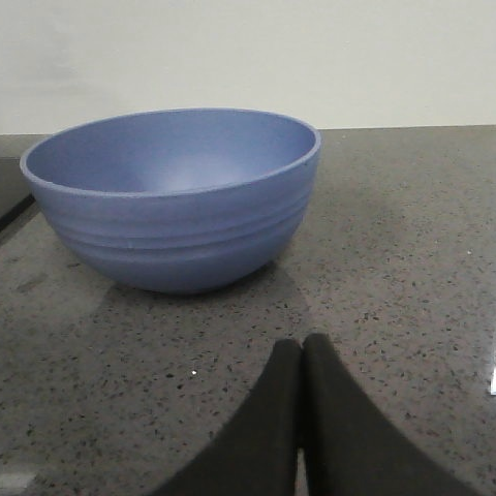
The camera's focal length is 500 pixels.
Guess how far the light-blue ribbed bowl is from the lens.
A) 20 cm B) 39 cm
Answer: A
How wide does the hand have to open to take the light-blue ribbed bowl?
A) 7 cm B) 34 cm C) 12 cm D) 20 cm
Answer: C
